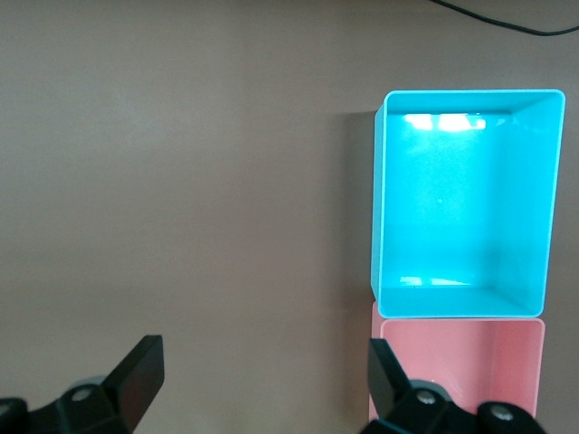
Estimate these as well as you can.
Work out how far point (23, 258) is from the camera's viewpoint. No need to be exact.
The range from the camera to point (23, 258) is 609 millimetres.

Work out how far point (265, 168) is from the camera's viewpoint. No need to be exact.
The range from the camera to point (265, 168) is 579 millimetres.

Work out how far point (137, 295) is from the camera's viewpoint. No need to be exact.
The range from the camera to point (137, 295) is 615 millimetres.

